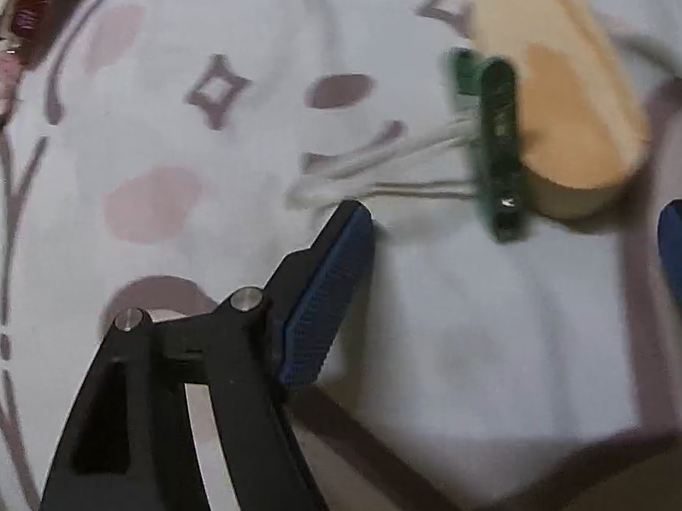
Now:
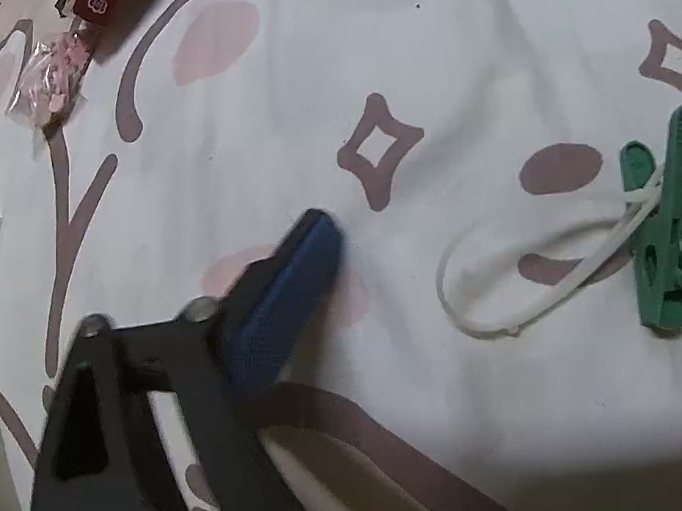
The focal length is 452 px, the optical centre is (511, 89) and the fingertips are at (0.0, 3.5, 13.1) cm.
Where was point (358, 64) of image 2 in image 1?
[208, 36]
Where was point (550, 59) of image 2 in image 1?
[343, 13]
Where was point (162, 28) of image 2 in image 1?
[76, 35]
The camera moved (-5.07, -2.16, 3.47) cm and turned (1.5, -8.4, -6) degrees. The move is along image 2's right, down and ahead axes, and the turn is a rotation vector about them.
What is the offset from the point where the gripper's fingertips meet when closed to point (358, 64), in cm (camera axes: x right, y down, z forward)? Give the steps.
Same point in image 1: (208, 36)
Lens distortion: too large to triangulate
Estimated depth ≈ 14.2 cm
Right of the camera ≈ -5.0 cm
Down from the camera ≈ -0.8 cm
From the fingertips = (right, down, depth) − fingertips = (-5.0, -0.8, 14.2) − (0.0, 3.5, 13.1) = (-5.0, -4.3, 1.1) cm
Is that point where the fingertips would close? no
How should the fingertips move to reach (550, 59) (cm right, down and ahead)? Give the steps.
Same point in image 1: (343, 13)
Lens distortion: too large to triangulate
Estimated depth ≈ 14.4 cm
Right of the camera = (x − centre x) × depth / focal length = (550 − 511) × 14.4 / 452 = 1.2 cm
Down from the camera = (y − centre y) × depth / focal length = (59 − 89) × 14.4 / 452 = -1.0 cm
From the fingertips = (right, down, depth) − fingertips = (1.2, -1.0, 14.4) − (0.0, 3.5, 13.1) = (1.2, -4.5, 1.3) cm
Is that point where the fingertips would close? no
